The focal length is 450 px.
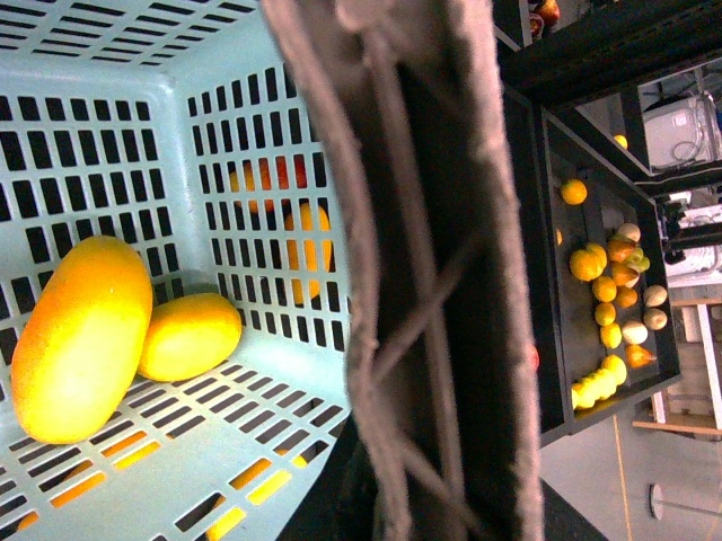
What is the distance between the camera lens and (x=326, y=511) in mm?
57

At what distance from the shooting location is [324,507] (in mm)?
57

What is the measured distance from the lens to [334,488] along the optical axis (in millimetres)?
61

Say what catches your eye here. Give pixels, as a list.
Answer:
- smaller yellow oval fruit (190, 336)

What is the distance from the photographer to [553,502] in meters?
0.058
